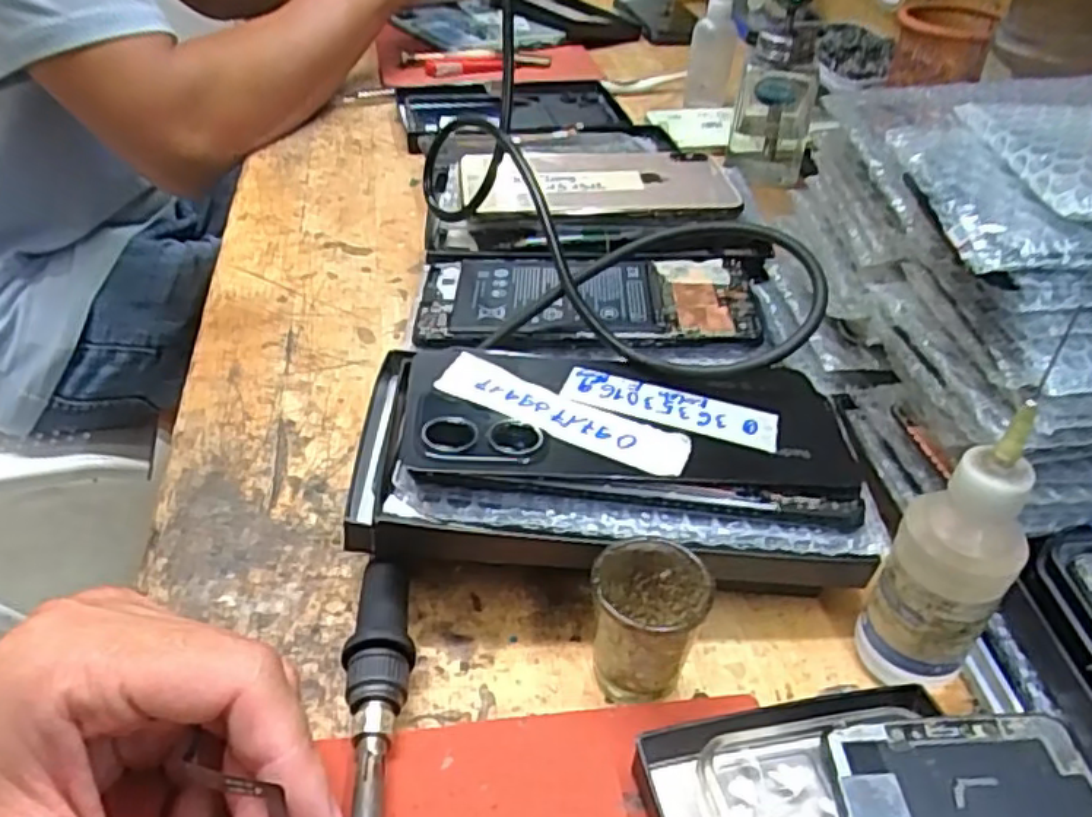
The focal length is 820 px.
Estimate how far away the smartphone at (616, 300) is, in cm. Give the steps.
Edges: (417, 306), (759, 306)
Real span across the view: about 16.8 cm
Apparent span = 759 - 417 = 342 px
Distance = focal length * real span / apparent span = 820 * 16.8 / 342 = 40.3 cm
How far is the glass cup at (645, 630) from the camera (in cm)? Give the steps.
Edges: (652, 538), (652, 701)
Real span across the view: about 5.2 cm
Apparent span = 701 - 538 = 163 px
Distance = focal length * real span / apparent span = 820 * 5.2 / 163 = 26.2 cm
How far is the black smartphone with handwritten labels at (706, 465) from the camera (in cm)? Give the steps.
Edges: (406, 398), (852, 453)
Real span across the view: about 16.5 cm
Apparent span = sqrt((852 - 406)^2 + (453 - 398)^2) = 449 px
Distance = focal length * real span / apparent span = 820 * 16.5 / 449 = 30.1 cm
